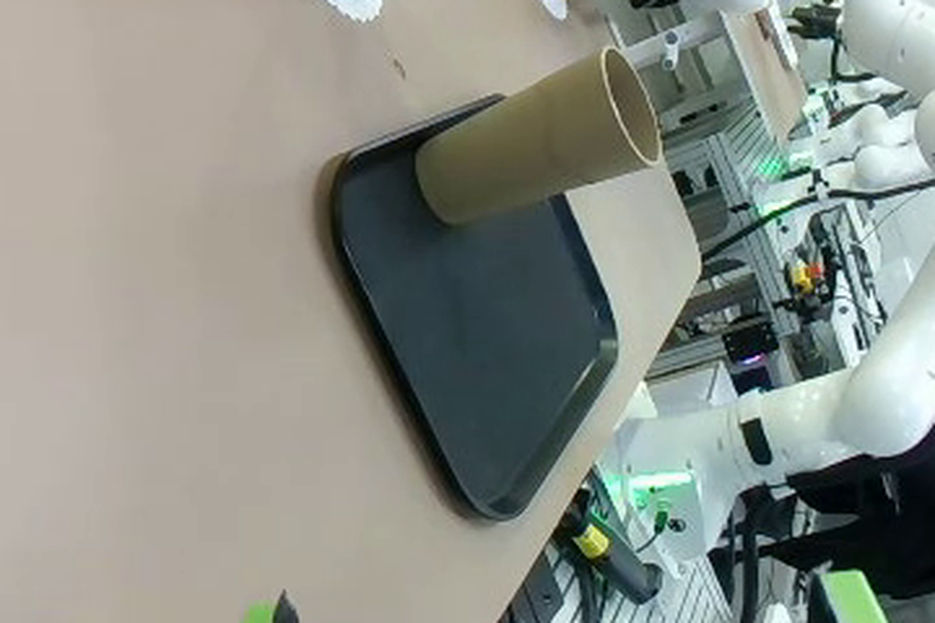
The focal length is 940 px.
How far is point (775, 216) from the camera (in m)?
2.38
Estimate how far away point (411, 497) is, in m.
0.55
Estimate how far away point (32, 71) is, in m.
0.39
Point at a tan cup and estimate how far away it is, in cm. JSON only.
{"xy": [577, 128], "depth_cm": 59.3}
